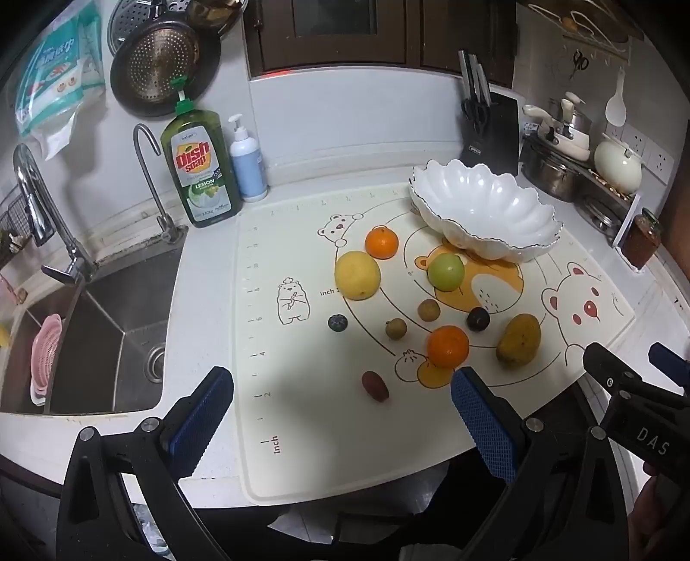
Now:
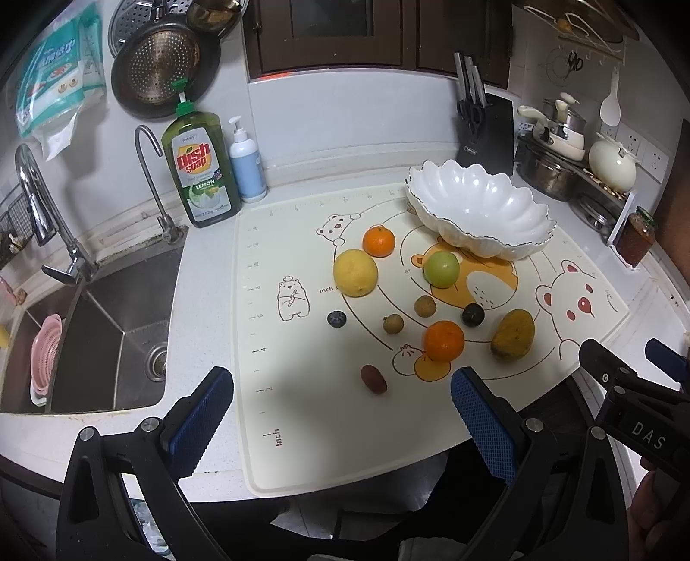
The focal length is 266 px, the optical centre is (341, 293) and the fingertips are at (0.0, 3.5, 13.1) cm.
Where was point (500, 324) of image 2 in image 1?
[506, 329]
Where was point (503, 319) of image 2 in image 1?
[509, 323]
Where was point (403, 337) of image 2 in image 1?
[405, 342]
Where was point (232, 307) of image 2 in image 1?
[230, 310]
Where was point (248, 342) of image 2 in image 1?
[247, 346]
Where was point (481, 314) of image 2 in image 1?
[486, 319]
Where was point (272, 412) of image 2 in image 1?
[270, 418]
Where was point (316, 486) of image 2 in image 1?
[315, 495]
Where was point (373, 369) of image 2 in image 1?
[374, 376]
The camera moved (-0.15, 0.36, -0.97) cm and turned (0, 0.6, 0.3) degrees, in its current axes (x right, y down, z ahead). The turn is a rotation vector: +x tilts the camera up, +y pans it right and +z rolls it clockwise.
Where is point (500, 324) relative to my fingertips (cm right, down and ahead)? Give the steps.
Match in image 1: (506, 329)
Lens distortion: too large to triangulate
Depth by eye ≈ 27.5 cm
Right of the camera ≈ 19.0 cm
Down from the camera ≈ 3.7 cm
Offset = (right, down, depth) - fingertips = (19.0, 3.7, 27.5) - (0.0, 3.5, 13.1) = (19.0, 0.2, 14.4) cm
Would the fingertips close on that exact spot? no
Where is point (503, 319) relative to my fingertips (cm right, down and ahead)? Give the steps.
Match in image 1: (509, 323)
Lens distortion: too large to triangulate
Depth by eye ≈ 27.9 cm
Right of the camera ≈ 19.7 cm
Down from the camera ≈ 3.1 cm
Offset = (right, down, depth) - fingertips = (19.7, 3.1, 27.9) - (0.0, 3.5, 13.1) = (19.7, -0.4, 14.8) cm
Would the fingertips close on that exact spot? no
